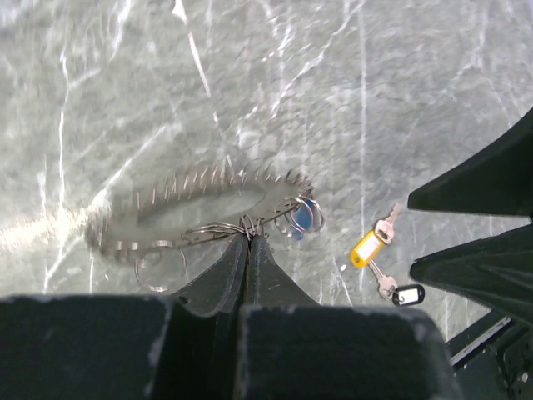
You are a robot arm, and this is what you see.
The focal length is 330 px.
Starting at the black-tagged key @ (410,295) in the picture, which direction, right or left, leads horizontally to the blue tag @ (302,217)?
left
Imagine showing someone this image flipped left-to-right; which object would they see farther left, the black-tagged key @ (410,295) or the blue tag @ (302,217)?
the black-tagged key
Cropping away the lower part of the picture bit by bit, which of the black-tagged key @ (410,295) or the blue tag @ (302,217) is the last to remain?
the blue tag
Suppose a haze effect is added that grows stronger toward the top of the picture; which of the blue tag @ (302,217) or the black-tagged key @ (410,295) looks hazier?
the blue tag
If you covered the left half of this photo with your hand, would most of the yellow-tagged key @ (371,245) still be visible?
yes
